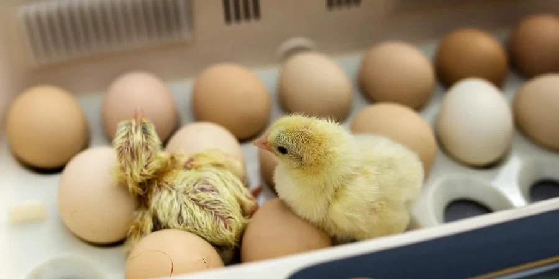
[INFO] object length the white plastic rim at 463,192: 5 cm
[INFO] object length the fluffy yellow chick at 343,177: 8 cm
[INFO] width of the brown egg at 94,198: 5 cm
[INFO] the white egg at 475,122 depth value: 45 cm
[INFO] width of the fluffy yellow chick at 343,177: 5 cm
[INFO] the white egg at 475,122 width, estimated: 5 cm
